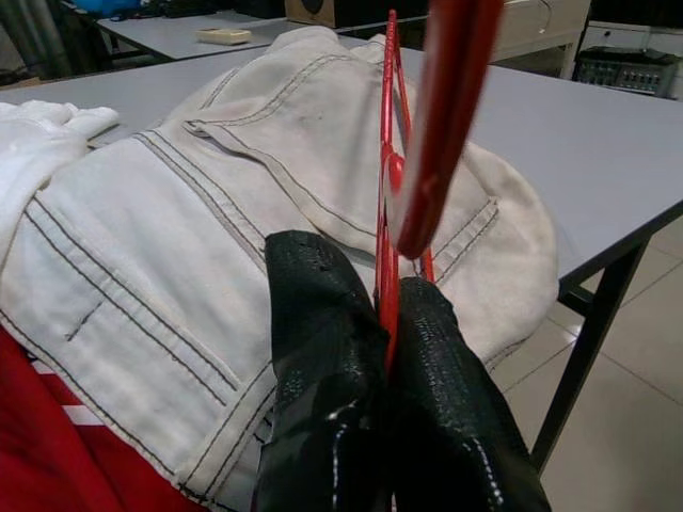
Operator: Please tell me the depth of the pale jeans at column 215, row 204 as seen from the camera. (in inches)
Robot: 6.7 in.
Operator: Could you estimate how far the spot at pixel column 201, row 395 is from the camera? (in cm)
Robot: 13.5 cm.
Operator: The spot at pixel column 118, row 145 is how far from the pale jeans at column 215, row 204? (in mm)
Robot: 67 mm.
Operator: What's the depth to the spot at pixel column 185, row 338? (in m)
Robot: 0.143 m.
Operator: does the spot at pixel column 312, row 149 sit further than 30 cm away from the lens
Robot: No.
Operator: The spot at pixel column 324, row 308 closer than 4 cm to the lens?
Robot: No.
